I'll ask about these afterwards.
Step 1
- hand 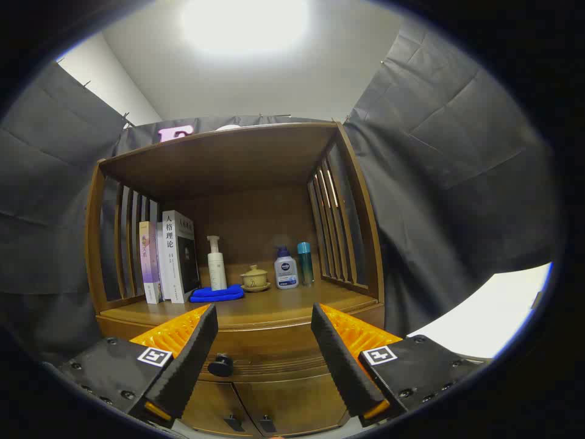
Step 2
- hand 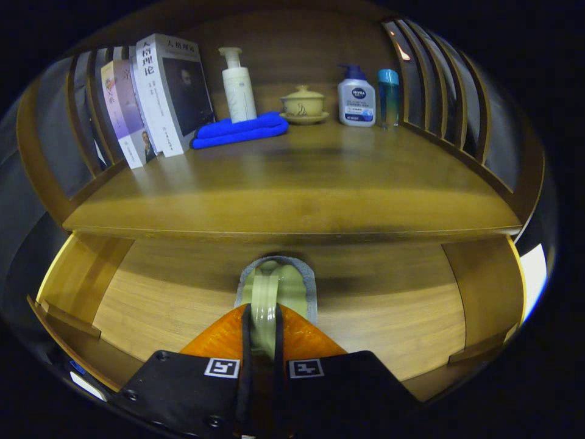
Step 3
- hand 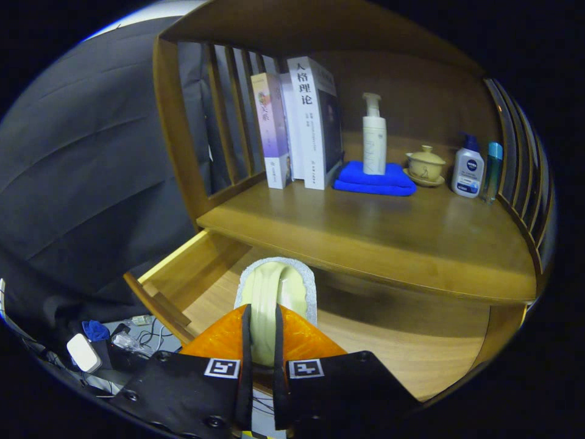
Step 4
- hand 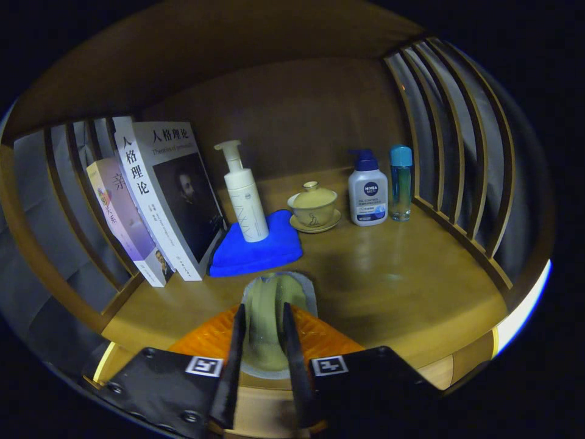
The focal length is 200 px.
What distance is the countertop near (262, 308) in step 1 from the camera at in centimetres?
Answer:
Its depth is about 34.8 centimetres.
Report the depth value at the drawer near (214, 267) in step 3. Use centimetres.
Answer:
I'd say 28.6 centimetres.
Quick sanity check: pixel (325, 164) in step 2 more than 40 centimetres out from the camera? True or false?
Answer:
false
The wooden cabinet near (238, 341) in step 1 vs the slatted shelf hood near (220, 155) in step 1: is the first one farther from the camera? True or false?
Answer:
false
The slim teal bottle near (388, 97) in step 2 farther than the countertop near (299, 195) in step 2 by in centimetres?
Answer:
My estimate is 10.8 centimetres.
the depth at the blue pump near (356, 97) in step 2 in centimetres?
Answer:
Around 25.1 centimetres.
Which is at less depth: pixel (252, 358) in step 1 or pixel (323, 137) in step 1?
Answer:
Pretty sure it's pixel (252, 358) in step 1.
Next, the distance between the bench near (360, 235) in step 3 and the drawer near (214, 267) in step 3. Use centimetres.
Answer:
Looks like 22.1 centimetres.
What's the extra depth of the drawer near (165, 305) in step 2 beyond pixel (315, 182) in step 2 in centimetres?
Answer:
Roughly 2.4 centimetres farther from the camera.
